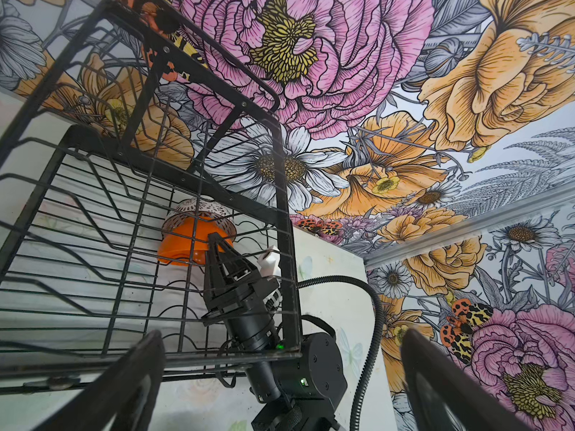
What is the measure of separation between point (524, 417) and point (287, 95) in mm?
814

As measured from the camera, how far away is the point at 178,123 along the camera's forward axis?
41.3cm

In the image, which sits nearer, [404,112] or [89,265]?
[89,265]

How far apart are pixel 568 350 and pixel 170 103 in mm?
923

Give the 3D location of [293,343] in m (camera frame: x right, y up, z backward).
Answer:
(0.004, -0.097, -0.201)

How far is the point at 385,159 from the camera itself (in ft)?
1.659

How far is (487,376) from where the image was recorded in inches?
24.46

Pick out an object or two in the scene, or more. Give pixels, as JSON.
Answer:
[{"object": "plain orange bowl", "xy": [179, 244]}]

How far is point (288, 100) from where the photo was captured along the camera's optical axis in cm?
38.6

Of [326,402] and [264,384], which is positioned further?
[264,384]

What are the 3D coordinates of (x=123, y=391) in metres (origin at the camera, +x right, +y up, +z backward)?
(-0.048, -0.048, -0.071)

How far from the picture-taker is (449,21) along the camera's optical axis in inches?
12.16

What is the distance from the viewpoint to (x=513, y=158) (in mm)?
523

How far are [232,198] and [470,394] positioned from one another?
44.2cm

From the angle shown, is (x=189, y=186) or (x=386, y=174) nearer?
(x=189, y=186)

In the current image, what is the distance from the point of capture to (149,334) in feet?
0.294

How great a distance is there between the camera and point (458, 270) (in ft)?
2.400

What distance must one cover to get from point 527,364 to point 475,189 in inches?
15.47
